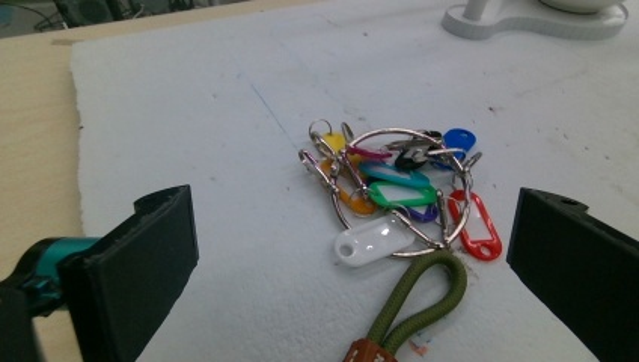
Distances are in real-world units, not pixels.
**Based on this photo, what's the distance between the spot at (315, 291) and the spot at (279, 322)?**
Around 22 mm.

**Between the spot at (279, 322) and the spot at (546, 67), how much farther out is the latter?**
Something like 176 mm.

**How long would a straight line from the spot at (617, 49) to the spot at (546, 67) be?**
114 mm or so.

